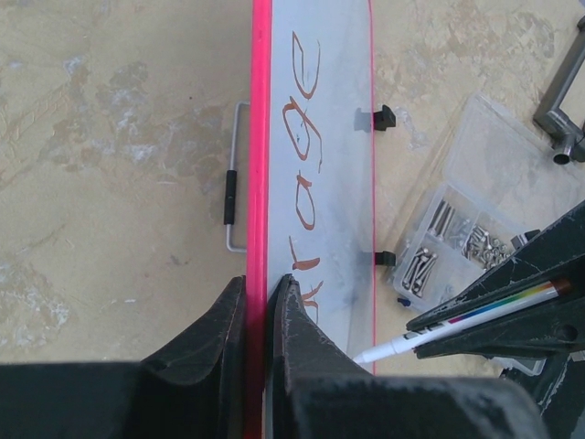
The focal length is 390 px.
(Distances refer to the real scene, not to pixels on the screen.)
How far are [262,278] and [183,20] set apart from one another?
0.367 metres

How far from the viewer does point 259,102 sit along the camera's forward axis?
0.126m

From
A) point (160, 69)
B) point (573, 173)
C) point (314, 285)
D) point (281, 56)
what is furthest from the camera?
point (573, 173)

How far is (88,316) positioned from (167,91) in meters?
0.224

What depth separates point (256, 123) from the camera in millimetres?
125

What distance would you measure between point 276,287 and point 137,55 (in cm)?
34.0

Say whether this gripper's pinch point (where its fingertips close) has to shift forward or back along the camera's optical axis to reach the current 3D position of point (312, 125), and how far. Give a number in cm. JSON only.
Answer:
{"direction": "forward", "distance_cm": 3.7}

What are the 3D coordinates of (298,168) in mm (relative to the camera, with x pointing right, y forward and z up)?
(2, 161, 21)

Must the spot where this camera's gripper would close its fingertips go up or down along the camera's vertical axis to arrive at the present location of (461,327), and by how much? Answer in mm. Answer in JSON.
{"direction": "down", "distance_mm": 35}

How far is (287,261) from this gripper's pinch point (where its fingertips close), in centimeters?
1.4

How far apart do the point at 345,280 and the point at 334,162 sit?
78 millimetres

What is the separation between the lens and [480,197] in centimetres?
47.2

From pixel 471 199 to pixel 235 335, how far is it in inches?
16.82

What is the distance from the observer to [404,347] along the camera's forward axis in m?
0.241

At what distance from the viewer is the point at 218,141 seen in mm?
391

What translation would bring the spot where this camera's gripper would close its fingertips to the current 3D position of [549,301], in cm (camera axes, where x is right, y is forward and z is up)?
(13.6, 4.4, -1.4)

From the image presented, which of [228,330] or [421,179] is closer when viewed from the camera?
[228,330]

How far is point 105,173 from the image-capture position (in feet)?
1.173

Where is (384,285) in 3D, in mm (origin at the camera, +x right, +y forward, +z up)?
(98, 422, -71)

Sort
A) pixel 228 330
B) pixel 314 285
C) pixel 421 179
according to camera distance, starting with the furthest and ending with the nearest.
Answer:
pixel 421 179 → pixel 314 285 → pixel 228 330

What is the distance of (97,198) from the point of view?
13.91 inches

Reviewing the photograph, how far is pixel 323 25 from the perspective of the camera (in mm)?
206

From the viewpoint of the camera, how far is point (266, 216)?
12.4 centimetres

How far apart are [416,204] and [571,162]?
0.806ft

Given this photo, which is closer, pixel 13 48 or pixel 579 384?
pixel 13 48

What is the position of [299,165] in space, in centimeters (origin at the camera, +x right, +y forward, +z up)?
(0.3, 16.3, 2.2)

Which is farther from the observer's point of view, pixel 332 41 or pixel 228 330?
pixel 332 41
